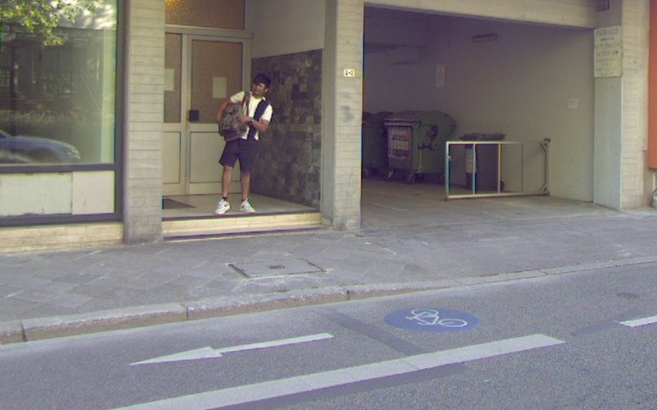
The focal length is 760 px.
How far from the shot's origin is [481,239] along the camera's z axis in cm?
906

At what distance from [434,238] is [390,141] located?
6.95m

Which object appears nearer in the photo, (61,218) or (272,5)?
(61,218)

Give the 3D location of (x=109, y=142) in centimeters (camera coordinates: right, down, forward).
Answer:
(-239, -66, 826)

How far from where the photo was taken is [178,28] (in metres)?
10.8

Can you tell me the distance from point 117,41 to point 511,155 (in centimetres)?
850

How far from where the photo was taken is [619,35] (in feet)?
39.0

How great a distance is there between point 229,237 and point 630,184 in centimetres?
701

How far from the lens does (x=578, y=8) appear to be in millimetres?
12144

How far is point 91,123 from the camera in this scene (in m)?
8.79

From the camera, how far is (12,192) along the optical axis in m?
7.74

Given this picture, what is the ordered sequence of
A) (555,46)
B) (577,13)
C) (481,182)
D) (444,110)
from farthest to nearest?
(444,110), (481,182), (555,46), (577,13)

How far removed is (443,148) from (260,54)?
18.6ft

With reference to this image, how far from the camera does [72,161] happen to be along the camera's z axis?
9885mm

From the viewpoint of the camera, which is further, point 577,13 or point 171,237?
point 577,13

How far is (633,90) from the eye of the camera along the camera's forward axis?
1212 cm

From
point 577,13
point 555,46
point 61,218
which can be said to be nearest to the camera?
point 61,218

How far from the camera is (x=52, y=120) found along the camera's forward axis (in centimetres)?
1131

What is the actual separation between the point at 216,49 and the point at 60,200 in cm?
399

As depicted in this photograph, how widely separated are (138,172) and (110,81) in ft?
3.25

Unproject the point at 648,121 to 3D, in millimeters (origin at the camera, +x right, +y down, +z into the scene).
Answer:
(5171, -1297, 12223)

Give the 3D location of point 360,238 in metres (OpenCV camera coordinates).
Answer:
(0.37, 0.35, 8.84)

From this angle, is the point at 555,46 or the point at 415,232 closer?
the point at 415,232
